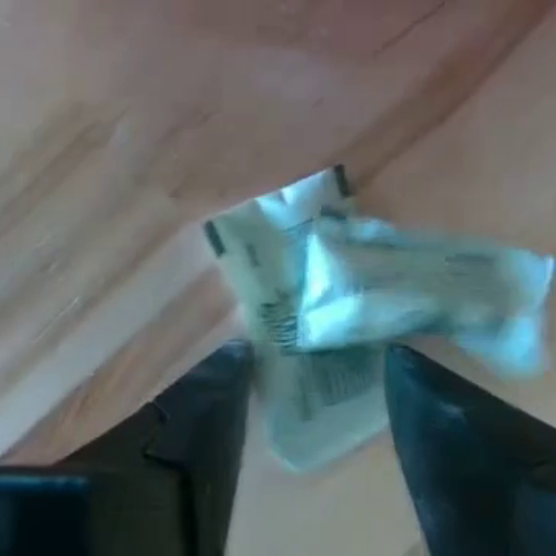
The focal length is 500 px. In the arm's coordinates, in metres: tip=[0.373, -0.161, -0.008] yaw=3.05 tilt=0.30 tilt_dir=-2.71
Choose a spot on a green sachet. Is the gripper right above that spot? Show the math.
Green sachet: at (309, 410)
Spot straight below the gripper: (321, 370)
Offset right in the picture: about -0.006 m
Offset up in the picture: about -0.005 m
Picture right, in the arm's axes = (cos(yaw), sin(yaw)) = (cos(3.05), sin(3.05)) = (-0.996, 0.091)
Picture up, in the arm's axes = (-sin(yaw), cos(yaw)) = (-0.091, -0.996)
Move = offset right * picture right + offset up * picture up = -0.006 * (-0.996, 0.091) + (-0.005) * (-0.091, -0.996) = (0.006, 0.004) m
New position = tip + move = (0.373, -0.161) + (0.006, 0.004) = (0.379, -0.157) m
Length of the move = sqrt(0.006^2 + 0.004^2) = 0.007 m
Lined up (within 0.02 m)? 0.007 < 0.02, so yes
